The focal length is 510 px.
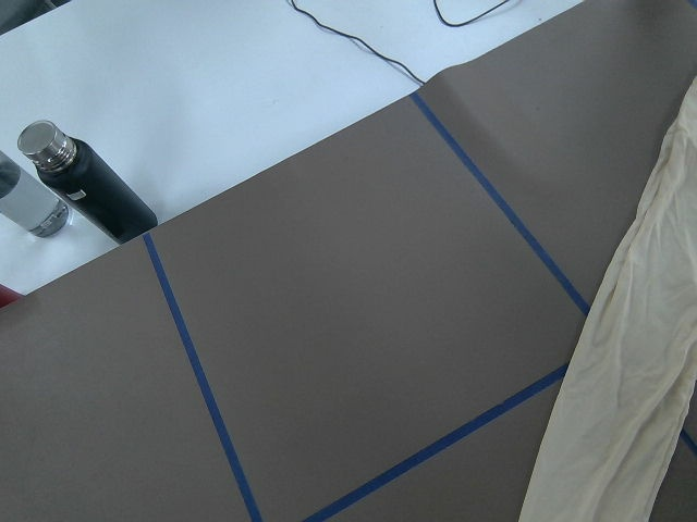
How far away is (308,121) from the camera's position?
822mm

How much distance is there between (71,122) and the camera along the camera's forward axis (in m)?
0.89

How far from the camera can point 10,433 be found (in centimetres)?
56.6

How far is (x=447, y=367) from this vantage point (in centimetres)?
53.4

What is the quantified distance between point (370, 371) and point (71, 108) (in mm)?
741

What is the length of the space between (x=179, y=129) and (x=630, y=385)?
2.449ft

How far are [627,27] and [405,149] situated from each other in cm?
35.4

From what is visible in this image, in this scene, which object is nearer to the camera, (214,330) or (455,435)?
(455,435)

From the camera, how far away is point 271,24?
3.027 ft

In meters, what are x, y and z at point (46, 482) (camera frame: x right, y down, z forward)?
(-0.324, 0.234, 0.539)

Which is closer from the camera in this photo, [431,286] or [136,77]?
[431,286]

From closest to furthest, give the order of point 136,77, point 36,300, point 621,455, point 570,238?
1. point 621,455
2. point 570,238
3. point 36,300
4. point 136,77

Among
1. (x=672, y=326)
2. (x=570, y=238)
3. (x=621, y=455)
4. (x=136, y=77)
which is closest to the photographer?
(x=621, y=455)

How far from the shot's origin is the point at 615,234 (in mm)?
569

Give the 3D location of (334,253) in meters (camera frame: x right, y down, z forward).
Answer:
(-0.017, -0.012, 0.605)

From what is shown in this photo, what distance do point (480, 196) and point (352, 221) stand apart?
0.16 meters

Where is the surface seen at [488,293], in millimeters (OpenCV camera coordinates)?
(154, 32, 560)

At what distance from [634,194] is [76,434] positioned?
2.250 ft

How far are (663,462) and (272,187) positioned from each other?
51.8cm

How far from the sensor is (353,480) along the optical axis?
0.50 meters

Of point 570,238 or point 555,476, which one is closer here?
point 555,476

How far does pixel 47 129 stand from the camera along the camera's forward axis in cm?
57.6

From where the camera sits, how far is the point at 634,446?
47.8 cm
